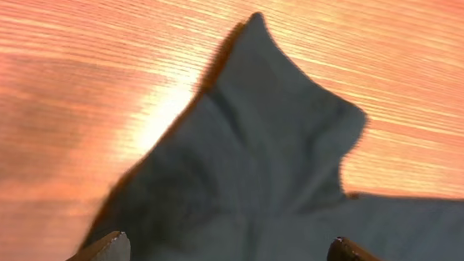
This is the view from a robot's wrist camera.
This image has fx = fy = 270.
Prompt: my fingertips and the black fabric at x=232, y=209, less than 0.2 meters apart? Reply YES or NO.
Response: YES.

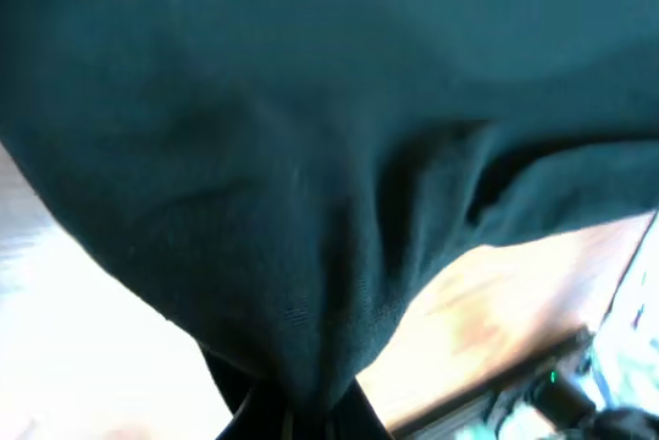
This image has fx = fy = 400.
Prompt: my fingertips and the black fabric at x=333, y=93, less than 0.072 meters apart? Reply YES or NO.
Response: NO.

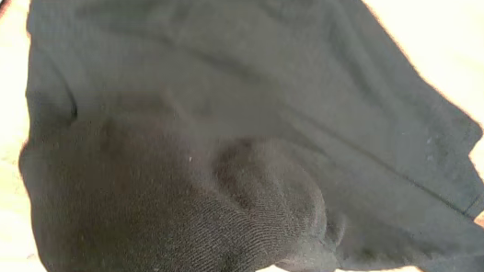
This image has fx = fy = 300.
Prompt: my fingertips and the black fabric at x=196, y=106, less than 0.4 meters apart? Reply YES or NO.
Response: YES.

